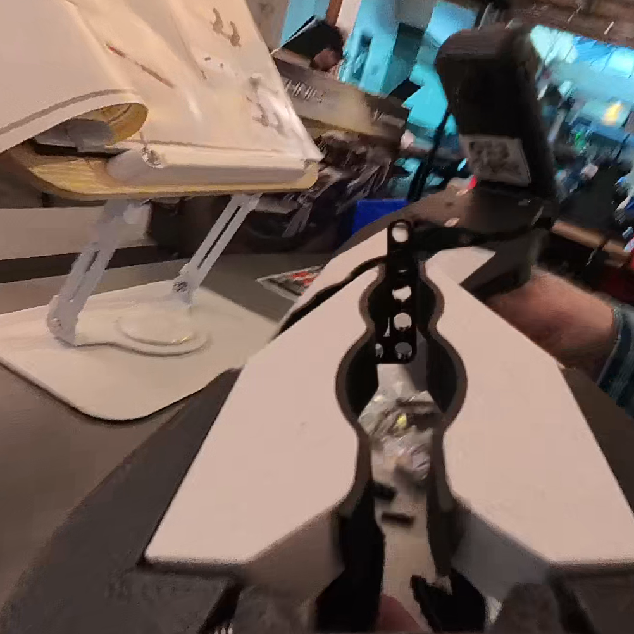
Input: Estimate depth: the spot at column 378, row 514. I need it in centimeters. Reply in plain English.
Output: The depth of the spot at column 378, row 514 is 34.3 cm.
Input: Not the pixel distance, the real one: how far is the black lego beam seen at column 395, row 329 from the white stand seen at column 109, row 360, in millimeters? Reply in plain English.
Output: The estimated distance from the white stand seen at column 109, row 360 to the black lego beam seen at column 395, row 329 is 353 mm.
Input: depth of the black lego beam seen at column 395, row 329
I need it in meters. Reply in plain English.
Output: From where the picture was taken, the black lego beam seen at column 395, row 329 is about 0.131 m away.
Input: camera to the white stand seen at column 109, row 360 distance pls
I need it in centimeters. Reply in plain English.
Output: The white stand seen at column 109, row 360 has a depth from the camera of 43.4 cm.
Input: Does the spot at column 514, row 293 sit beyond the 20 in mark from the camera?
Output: Nope
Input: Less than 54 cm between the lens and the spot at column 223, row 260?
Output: Nope
